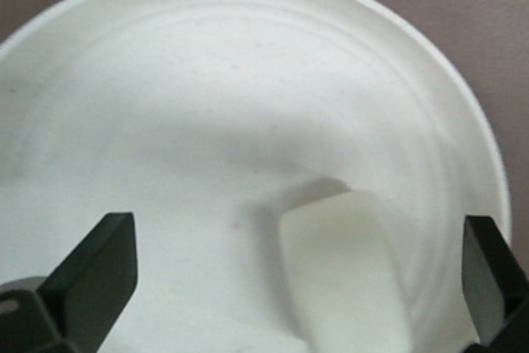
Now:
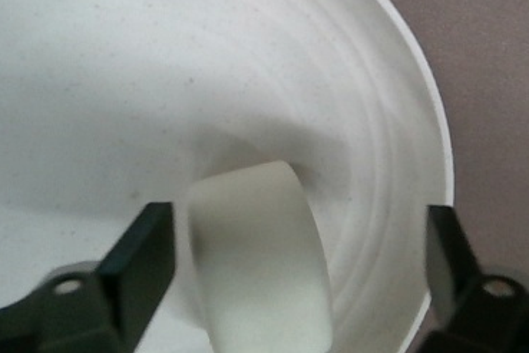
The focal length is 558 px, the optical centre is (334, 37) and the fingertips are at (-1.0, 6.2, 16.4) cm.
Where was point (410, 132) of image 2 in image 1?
[466, 159]
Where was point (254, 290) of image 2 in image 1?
[342, 303]
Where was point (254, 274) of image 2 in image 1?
[341, 290]
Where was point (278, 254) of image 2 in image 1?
[360, 272]
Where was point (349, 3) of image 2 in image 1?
[403, 52]
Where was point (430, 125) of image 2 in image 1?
[483, 152]
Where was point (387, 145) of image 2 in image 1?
[447, 171]
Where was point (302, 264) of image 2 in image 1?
[380, 279]
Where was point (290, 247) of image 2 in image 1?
[369, 265]
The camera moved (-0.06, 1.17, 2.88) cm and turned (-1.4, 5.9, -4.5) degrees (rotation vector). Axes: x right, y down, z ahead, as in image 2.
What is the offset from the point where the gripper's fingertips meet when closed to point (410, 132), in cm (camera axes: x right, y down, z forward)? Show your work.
In image 1: (466, 159)
Lens distortion: small
Without the rotation = (466, 159) rotated by (1.4, -5.9, 4.5) degrees = (397, 150)
Parallax in y = 150 - 132 = 18 px
Pixels from centre = 150 - 37 = 113 px
Depth = (focal length * move down - pixels from centre * move ahead) / parallax = (558 * 1.17 - 113 * 2.88) / 18 = (652.86 - 325.44) / 18 = 327.42 / 18 = 18.2 cm
Right of the camera = (x - centre x) * depth / focal length = (410 - 334) * 18.2 / 558 = 2.5 cm
Down from the camera = (y - centre y) * depth / focal length = (132 - 37) * 18.2 / 558 = 3.1 cm
From the fingertips = (right, down, depth) - fingertips = (2.5, 3.1, 18.2) - (-1.0, 6.2, 16.4) = (3.5, -3.1, 1.8) cm
If I closed now, would that point be between the fingertips? no
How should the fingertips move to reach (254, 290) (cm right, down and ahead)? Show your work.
In image 1: (342, 303)
Lens distortion: small, but there's too little parallax to triangulate reliably
Estimated depth: about 14.6 cm
Right of the camera = (x - centre x) * depth / focal length = (254 - 334) * 14.6 / 558 = -2.1 cm
Down from the camera = (y - centre y) * depth / focal length = (290 - 37) * 14.6 / 558 = 6.6 cm
From the fingertips = (right, down, depth) - fingertips = (-2.1, 6.6, 14.6) - (-1.0, 6.2, 16.4) = (-1.1, 0.4, -1.8) cm
If I closed now, would that point be between the fingertips? yes
